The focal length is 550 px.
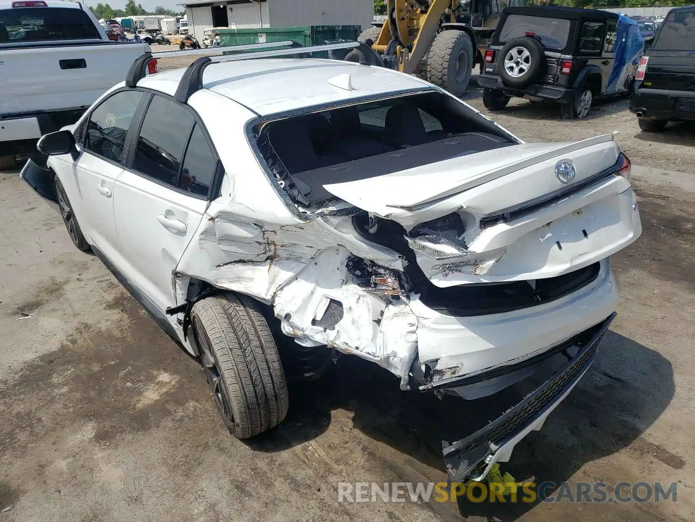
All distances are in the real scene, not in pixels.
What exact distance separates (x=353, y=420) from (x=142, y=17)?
78.7 m

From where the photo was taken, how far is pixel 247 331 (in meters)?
2.59

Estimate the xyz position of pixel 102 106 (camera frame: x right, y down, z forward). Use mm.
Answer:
(-1735, -1093, 3867)

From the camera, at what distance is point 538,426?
2.33m

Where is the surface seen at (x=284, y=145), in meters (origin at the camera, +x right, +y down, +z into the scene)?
(-0.33, -0.61, 2.87)

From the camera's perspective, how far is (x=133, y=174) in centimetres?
323

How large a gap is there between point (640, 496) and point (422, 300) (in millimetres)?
1355

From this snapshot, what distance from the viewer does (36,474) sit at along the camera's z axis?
2.63 metres

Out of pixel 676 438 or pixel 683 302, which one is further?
pixel 683 302

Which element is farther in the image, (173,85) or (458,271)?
(173,85)

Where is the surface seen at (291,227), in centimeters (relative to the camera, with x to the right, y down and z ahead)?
(-24, -14, 232)

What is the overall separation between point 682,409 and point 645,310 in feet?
3.47

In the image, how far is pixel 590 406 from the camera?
9.72 feet

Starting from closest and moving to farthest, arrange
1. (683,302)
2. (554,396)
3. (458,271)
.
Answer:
(458,271)
(554,396)
(683,302)

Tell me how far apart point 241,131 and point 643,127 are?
821cm

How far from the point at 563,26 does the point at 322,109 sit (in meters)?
8.20

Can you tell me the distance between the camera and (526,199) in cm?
201

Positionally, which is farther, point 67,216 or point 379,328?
point 67,216

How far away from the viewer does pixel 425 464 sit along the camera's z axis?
2611 mm

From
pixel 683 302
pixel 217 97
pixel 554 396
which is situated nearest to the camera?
pixel 554 396

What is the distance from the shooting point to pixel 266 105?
2.75m

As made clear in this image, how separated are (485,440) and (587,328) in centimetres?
72

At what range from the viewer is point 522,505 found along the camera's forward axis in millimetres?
2379
